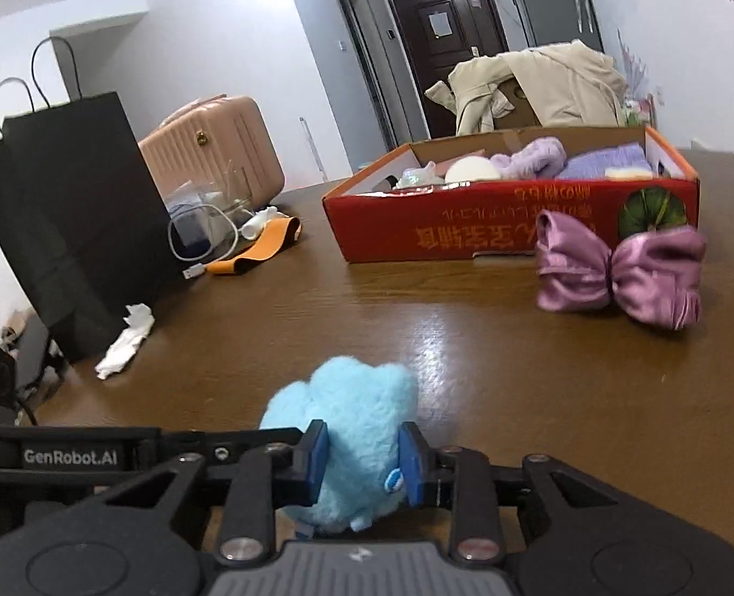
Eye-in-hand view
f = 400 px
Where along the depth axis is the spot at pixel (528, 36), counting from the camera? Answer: The depth is 90.5 in.
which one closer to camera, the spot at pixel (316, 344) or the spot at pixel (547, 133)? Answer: The spot at pixel (316, 344) is closer to the camera.
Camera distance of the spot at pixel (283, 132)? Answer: Somewhere near 113.6 in.
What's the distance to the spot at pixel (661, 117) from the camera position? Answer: The camera is 52.4 in from the spot at pixel (661, 117).
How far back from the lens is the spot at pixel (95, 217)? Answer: 16.9 in or so.
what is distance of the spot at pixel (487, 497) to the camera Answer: It's roughly 2.8 in from the lens.
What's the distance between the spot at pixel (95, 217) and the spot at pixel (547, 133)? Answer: 22.9 in or so.
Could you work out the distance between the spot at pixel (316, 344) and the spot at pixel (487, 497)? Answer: roughly 9.3 in
